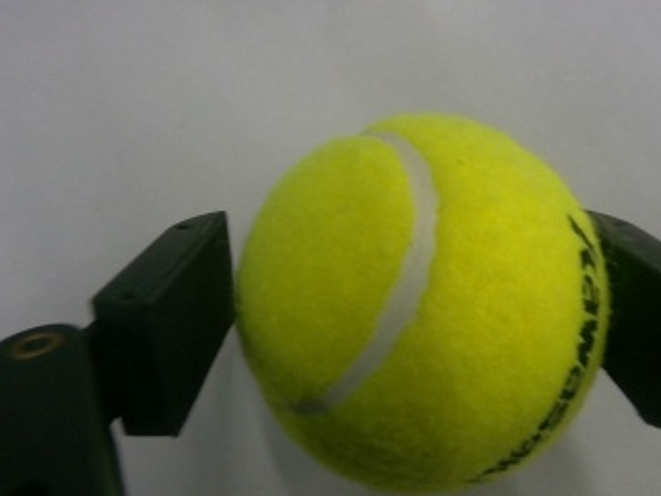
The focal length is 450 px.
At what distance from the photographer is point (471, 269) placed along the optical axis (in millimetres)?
63

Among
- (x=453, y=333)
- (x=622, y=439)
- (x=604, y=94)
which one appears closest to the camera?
(x=453, y=333)

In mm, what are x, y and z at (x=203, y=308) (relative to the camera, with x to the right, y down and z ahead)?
(-24, 11, 86)

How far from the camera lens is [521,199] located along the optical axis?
0.069 m

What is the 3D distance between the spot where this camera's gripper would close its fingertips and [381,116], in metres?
0.052

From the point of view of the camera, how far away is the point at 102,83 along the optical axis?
0.148 meters

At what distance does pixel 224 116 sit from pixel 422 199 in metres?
0.093

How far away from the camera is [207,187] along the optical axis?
0.444 feet

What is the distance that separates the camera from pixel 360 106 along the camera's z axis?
5.38 inches

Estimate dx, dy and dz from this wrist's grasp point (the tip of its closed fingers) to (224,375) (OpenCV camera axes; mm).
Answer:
(-45, 28, 11)

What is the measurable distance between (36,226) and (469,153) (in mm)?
128

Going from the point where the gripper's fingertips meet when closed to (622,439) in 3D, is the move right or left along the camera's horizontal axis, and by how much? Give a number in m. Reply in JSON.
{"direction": "right", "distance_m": 0.057}

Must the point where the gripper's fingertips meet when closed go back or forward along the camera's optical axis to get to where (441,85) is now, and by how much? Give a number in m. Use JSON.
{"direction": "forward", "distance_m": 0.024}

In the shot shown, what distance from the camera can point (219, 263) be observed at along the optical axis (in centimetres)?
9.5

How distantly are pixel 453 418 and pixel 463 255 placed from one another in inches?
0.92

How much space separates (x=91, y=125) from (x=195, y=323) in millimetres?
94

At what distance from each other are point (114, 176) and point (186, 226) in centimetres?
5.7

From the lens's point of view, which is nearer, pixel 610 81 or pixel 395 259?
pixel 395 259

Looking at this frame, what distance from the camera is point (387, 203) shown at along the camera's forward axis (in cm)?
6.7

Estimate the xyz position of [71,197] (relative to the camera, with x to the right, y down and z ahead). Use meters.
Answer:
(-0.077, -0.015, 0.139)

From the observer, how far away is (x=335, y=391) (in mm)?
67

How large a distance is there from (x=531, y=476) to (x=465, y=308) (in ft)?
0.241

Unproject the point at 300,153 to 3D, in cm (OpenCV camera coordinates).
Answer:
(-0.9, -2.8, 13.5)

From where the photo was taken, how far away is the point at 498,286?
6.3cm

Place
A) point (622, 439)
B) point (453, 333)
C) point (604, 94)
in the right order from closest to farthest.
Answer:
point (453, 333) → point (622, 439) → point (604, 94)

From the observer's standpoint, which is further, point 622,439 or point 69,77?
point 69,77

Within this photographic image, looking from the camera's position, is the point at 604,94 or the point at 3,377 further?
the point at 604,94
